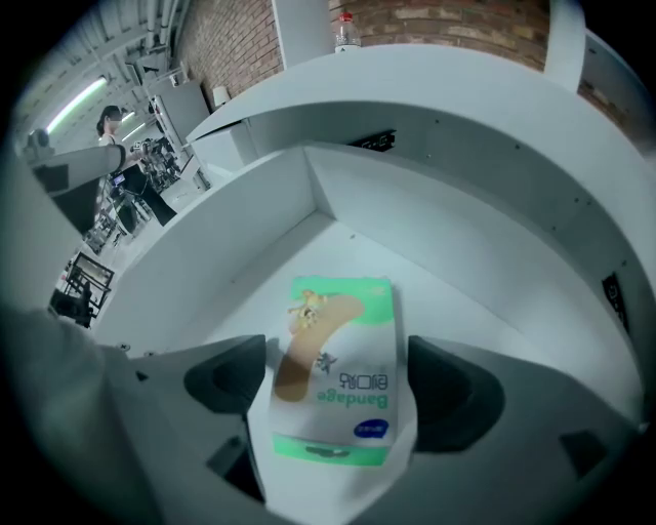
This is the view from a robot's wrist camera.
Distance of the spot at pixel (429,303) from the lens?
0.11 m
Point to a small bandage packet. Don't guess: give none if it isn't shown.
(331,337)
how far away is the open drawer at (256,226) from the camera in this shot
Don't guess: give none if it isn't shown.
0.13 m
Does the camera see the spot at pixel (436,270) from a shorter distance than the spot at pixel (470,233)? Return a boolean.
false
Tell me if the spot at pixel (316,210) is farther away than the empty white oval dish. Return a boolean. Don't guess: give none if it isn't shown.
none
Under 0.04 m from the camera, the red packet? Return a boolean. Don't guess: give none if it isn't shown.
none
